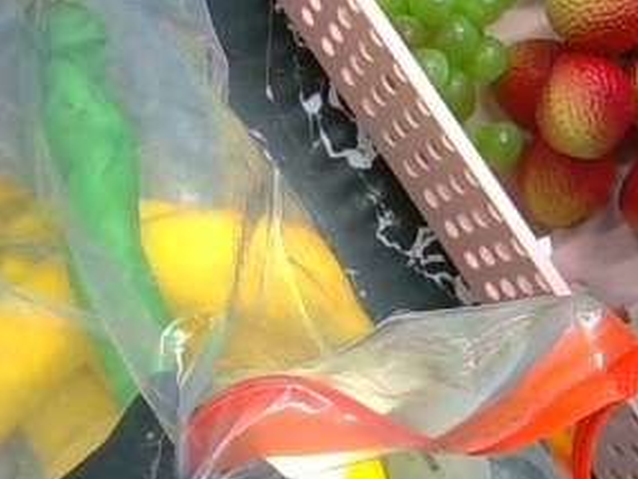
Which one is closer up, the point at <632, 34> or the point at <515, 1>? point at <632, 34>
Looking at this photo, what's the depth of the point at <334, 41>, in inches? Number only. 14.0
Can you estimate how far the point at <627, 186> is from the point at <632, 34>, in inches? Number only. 2.4
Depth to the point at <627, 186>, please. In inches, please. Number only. 14.6
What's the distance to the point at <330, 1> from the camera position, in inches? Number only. 13.2
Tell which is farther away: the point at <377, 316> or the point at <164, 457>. point at <377, 316>
